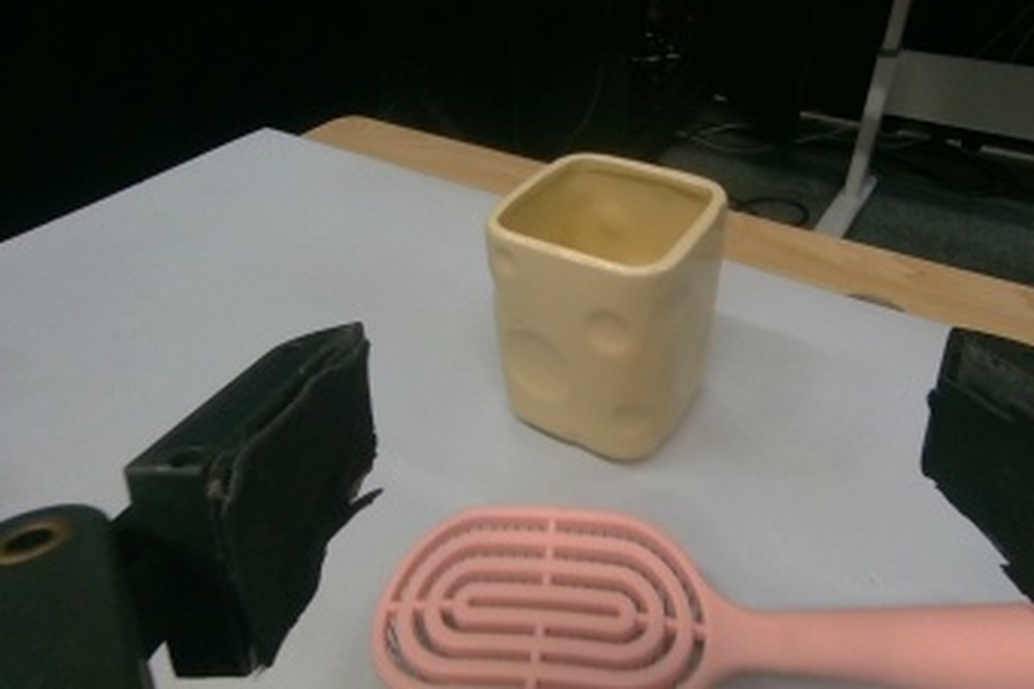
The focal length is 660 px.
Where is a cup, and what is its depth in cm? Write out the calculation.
Location: (607, 229)
Opposite edges: (578, 445), (614, 159)
Size in pixels = sqrt((614 - 578)^2 + (445 - 159)^2) = 288 px
Actual size: about 13.1 cm
Depth = focal length * actual size / size in pixels = 660 * 13.1 / 288 = 30.0 cm
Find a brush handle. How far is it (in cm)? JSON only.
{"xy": [953, 648], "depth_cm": 20.7}
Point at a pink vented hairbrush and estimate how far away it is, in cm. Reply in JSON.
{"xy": [544, 599], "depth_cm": 22.3}
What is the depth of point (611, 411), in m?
0.277
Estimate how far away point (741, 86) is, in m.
1.757
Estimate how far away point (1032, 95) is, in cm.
139.9
